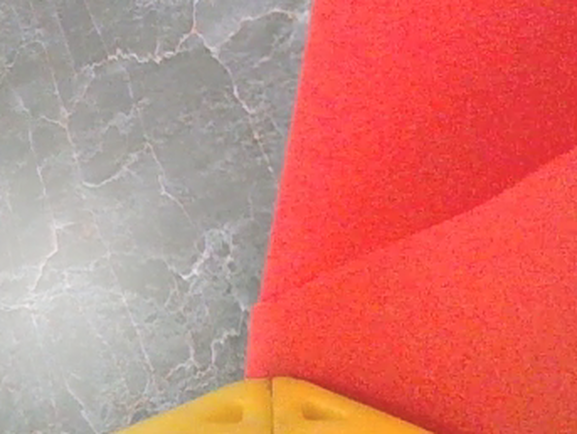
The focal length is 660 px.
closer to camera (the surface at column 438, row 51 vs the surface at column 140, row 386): the surface at column 438, row 51
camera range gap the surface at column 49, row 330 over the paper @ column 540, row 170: 0.076 metres
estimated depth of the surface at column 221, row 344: 0.104 metres
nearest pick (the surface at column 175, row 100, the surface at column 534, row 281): the surface at column 534, row 281
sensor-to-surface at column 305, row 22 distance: 0.082 metres
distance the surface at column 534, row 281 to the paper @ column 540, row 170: 0.011 metres
